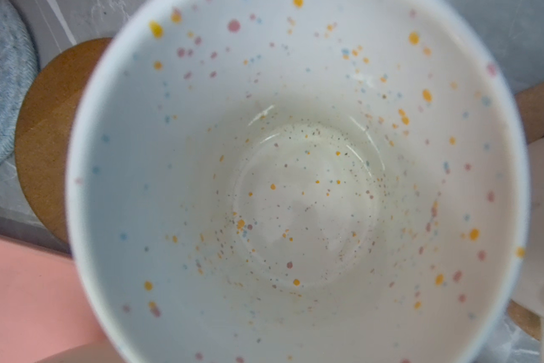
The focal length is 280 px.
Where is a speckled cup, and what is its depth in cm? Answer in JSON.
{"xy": [298, 160], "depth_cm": 13.1}
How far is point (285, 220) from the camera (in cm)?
13.1
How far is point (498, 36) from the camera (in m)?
0.149
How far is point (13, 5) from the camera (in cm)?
16.5
